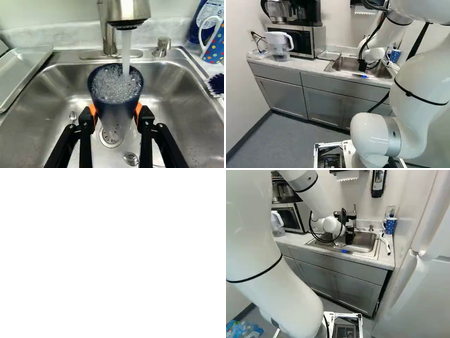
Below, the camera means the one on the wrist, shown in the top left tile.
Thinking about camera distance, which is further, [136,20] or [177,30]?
[177,30]

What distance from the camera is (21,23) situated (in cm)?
34.4

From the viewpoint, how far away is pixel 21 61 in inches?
14.93

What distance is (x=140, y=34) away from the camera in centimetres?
35.1

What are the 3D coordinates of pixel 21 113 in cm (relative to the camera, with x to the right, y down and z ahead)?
(-28.1, 7.9, 24.3)

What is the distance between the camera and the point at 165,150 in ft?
0.32

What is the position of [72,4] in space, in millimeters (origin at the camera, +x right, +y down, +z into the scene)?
(-158, -307, 302)

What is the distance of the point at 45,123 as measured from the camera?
317 mm

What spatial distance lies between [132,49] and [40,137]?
1.606 ft

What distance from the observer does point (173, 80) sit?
0.32 meters

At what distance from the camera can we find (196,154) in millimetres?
229

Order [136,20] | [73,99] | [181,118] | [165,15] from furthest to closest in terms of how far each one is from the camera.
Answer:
[73,99] > [165,15] > [181,118] > [136,20]

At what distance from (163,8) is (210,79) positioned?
0.990 feet

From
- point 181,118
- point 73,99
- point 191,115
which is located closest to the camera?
point 191,115

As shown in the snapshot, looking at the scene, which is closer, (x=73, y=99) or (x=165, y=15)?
(x=165, y=15)

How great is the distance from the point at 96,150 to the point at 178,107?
1.179ft

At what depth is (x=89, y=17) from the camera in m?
0.33

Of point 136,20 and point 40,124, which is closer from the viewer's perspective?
point 136,20

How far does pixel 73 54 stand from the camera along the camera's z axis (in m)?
0.37

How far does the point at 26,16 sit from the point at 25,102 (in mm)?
360

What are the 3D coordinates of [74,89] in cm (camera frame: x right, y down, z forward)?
(-21.0, 1.1, 42.6)

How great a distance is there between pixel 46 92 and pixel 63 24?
0.946ft

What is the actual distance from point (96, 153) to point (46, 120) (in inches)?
9.27
